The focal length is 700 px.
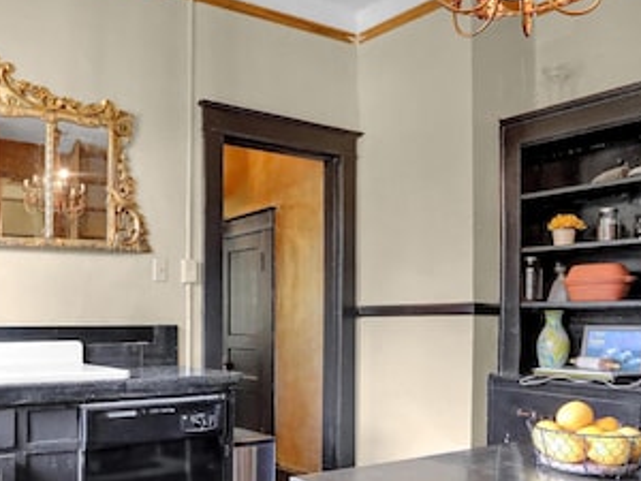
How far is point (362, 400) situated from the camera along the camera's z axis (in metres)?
4.28

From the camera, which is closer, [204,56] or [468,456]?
[468,456]

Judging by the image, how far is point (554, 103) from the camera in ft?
13.0

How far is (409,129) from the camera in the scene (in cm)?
423

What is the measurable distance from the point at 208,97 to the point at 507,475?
9.17ft

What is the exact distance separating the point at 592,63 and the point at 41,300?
2997 millimetres

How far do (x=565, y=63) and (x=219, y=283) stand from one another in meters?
2.17

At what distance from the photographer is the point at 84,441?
245 centimetres

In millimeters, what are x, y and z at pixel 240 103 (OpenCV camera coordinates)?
(-454, -741, 3939)

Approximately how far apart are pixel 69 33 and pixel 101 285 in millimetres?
1198

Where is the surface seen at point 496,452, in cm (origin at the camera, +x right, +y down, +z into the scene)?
(45, 55, 182)

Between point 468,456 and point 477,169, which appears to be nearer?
point 468,456

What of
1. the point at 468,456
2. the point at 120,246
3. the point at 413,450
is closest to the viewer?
the point at 468,456

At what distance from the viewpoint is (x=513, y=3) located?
218 cm

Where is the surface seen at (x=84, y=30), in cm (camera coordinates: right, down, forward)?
(-114, -100, 339)

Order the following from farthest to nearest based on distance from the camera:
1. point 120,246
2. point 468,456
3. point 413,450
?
point 413,450 → point 120,246 → point 468,456

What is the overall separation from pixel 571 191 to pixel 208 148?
71.5 inches

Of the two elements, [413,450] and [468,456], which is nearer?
[468,456]

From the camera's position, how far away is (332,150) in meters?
4.32

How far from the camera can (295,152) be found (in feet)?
13.8

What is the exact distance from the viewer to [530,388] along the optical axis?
132 inches

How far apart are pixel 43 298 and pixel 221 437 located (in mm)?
1062

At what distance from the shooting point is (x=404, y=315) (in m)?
4.11
